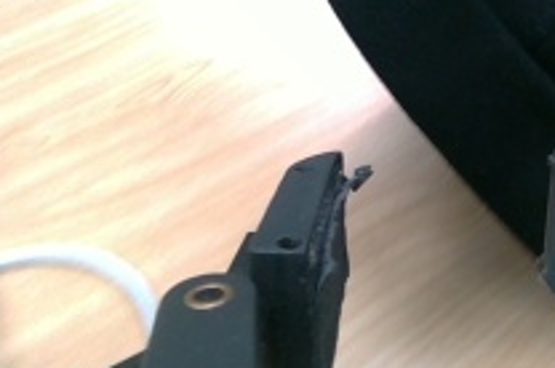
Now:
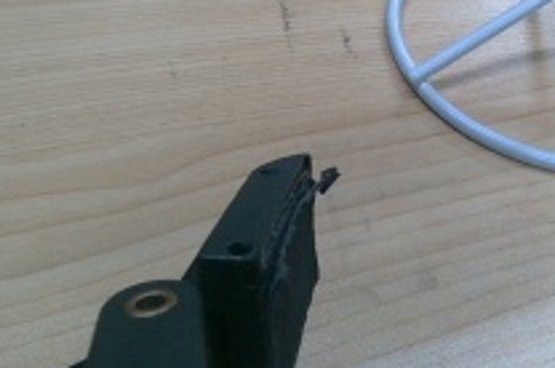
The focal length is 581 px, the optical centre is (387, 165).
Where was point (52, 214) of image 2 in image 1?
out of view
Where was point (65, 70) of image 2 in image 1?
out of view
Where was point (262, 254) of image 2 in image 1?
on the gripper
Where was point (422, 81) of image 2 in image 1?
out of view
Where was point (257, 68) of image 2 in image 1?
out of view
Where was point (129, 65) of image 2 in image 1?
out of view
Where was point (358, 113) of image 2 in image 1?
out of view
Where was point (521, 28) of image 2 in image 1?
out of view
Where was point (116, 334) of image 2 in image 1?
on the gripper
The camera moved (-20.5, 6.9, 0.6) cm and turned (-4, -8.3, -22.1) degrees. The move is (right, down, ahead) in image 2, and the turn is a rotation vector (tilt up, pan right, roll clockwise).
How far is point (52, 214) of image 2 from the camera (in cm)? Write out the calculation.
Match in image 1: out of view, so can't triangulate
Depth ≈ 16.7 cm
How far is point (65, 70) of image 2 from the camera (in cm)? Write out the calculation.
Match in image 1: out of view, so can't triangulate
Depth ≈ 20.1 cm
